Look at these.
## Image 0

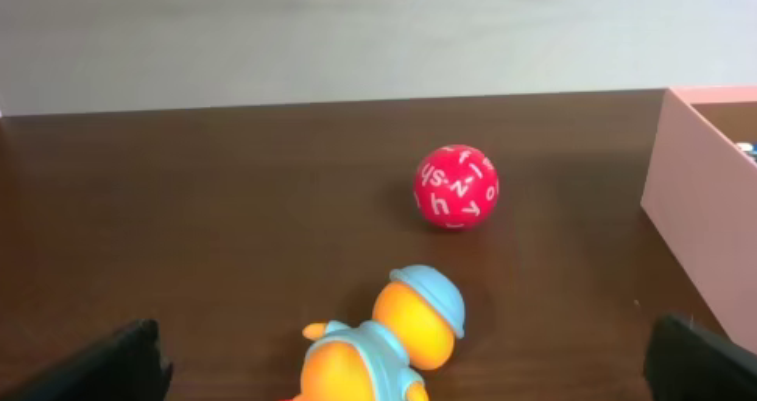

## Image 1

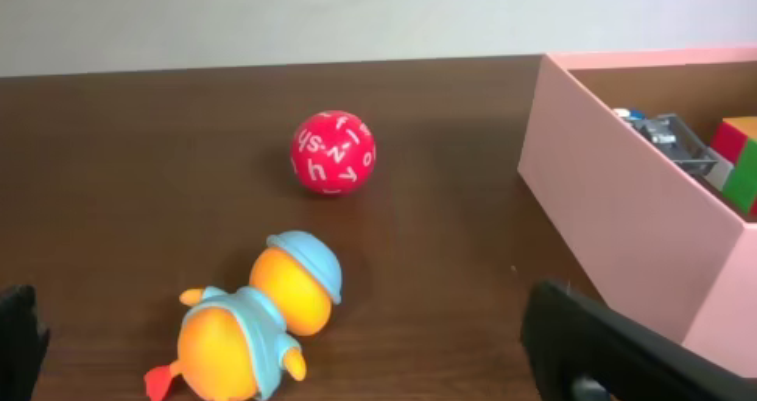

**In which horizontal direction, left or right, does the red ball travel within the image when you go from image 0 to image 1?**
Left

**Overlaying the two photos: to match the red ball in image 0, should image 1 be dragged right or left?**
Right

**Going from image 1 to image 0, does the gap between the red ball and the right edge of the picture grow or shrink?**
Shrink

